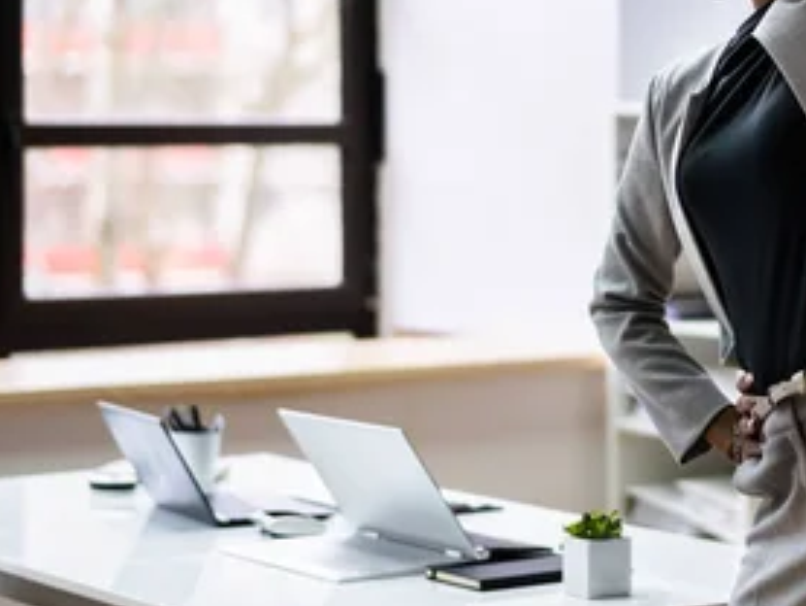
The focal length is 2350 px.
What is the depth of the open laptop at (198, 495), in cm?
322.7
